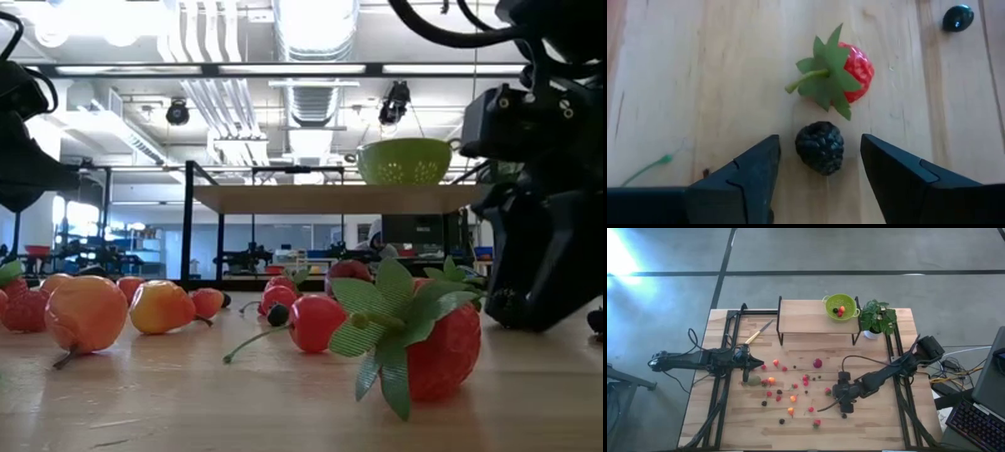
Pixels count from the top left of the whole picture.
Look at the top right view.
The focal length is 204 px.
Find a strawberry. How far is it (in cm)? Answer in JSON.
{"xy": [851, 70], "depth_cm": 8.8}
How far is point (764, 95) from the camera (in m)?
0.11
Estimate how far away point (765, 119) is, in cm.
11.0
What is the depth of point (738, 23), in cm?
11.7
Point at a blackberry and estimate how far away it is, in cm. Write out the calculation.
Position in the image: (820, 147)
Edge pixels: (819, 121), (819, 173)
Apparent size = 173 - 121 = 52 px
Actual size ~ 2.5 cm
Distance from the camera = focal length * actual size / apparent size = 204 * 2.5 / 52 = 9.8 cm
